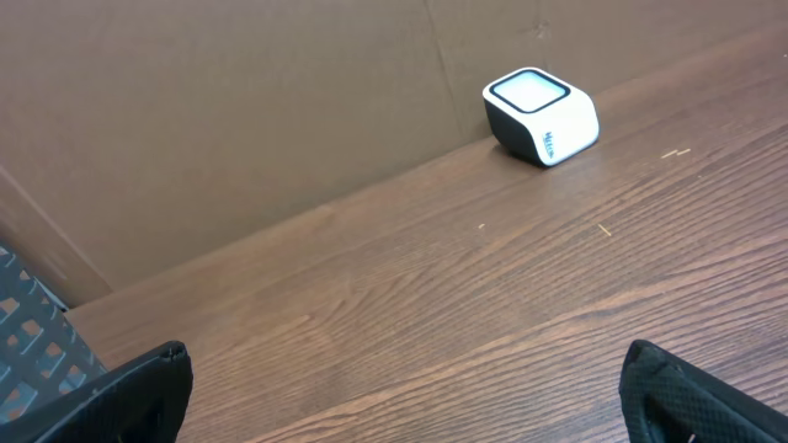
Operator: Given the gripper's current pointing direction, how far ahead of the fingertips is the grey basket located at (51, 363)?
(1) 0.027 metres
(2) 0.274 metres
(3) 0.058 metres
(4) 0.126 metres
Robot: (4) 0.126 metres
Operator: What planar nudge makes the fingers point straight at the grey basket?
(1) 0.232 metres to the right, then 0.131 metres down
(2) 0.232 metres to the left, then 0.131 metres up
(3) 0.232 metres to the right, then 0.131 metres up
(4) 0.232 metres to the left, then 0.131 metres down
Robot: (4) 0.232 metres to the left, then 0.131 metres down
